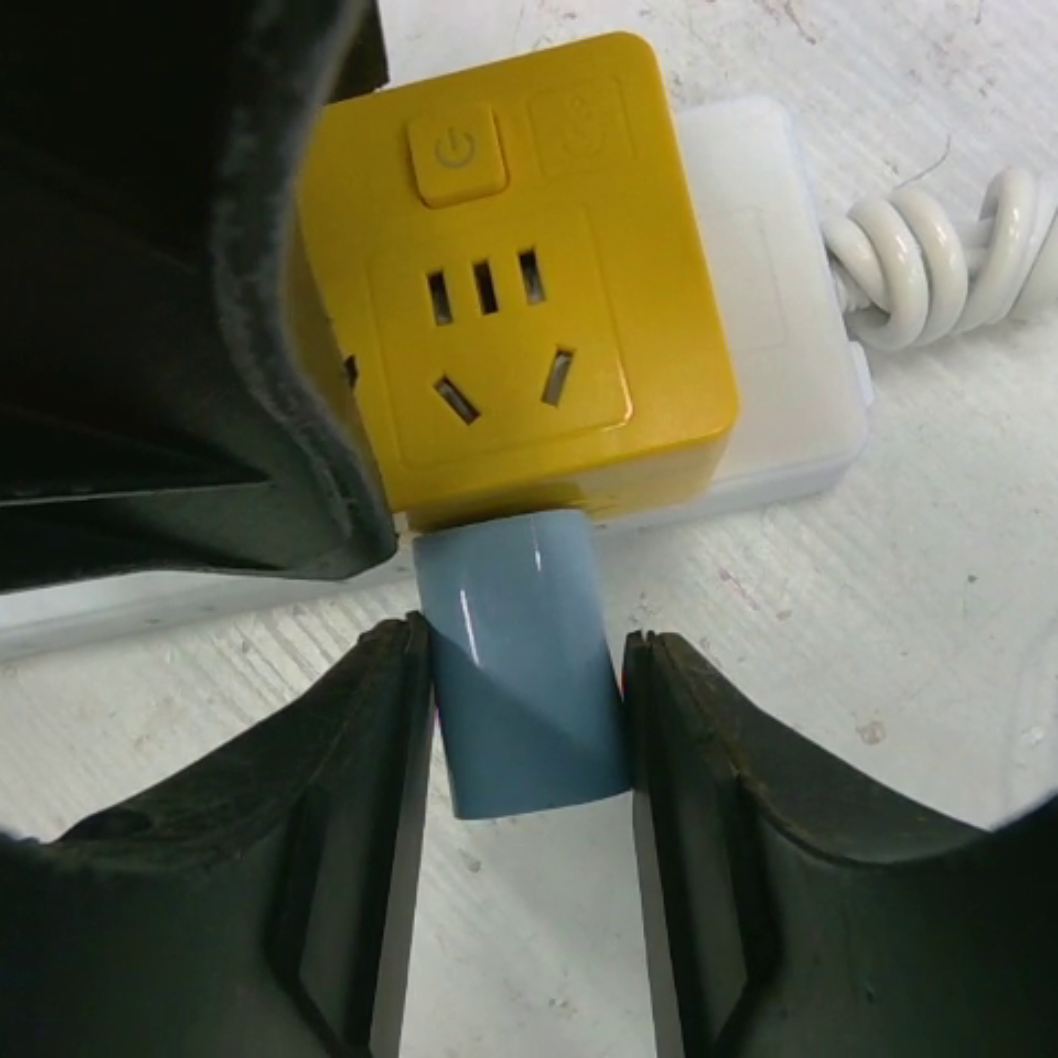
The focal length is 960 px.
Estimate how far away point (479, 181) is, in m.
0.13
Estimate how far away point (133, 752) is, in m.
0.22
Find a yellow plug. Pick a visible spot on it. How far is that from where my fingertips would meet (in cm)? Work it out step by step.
Where the fingertips would meet: pixel (528, 645), depth ≈ 14.9 cm
Yellow plug: pixel (499, 230), depth ≈ 12.8 cm
Ahead = object depth - fingertip depth = 12.8 - 14.9 = -2.1 cm
Right of the fingertips ≈ -0.4 cm
Down from the fingertips ≈ -5.8 cm
Distance = √(ahead² + right² + down²) = √((-2.1)² + (-0.4)² + (-5.8)²) = 6.2 cm
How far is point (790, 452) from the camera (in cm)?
18.0
